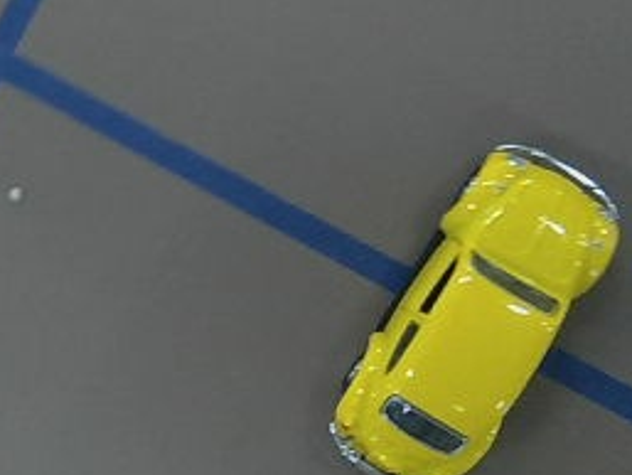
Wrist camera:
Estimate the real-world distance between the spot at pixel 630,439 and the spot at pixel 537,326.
2.6 inches.
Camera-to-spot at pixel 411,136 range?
15.1 inches.
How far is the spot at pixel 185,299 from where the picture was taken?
15.0 inches.
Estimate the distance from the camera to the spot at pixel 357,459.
15.2 inches.
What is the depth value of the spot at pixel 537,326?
13.8 inches.
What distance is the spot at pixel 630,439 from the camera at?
15.4 inches.
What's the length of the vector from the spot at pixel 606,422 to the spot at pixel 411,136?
4.4 inches.
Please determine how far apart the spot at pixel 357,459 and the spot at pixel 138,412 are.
2.9 inches.
